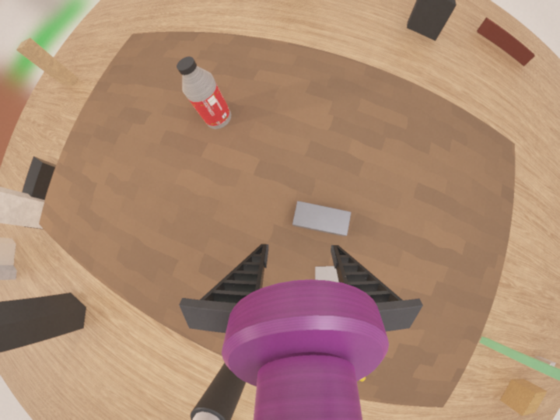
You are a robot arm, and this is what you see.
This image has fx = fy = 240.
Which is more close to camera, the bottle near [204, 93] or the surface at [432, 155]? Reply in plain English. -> Of the surface at [432, 155] and the bottle near [204, 93], the one nearer the lens is the bottle near [204, 93].
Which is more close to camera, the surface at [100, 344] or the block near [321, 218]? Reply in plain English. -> Of the block near [321, 218] and the surface at [100, 344], the one nearer the lens is the block near [321, 218].
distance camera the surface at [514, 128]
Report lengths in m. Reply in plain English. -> Looking through the camera, the surface at [514, 128] is about 1.321 m away.
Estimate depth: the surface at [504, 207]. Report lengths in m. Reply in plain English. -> In camera coordinates, the surface at [504, 207] has a depth of 0.404 m.
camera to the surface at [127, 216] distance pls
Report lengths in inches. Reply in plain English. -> The surface at [127, 216] appears at a camera distance of 18.3 in.
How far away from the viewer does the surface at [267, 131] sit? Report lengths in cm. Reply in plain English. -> Along the camera's viewing axis, the surface at [267, 131] is 46.8 cm out.
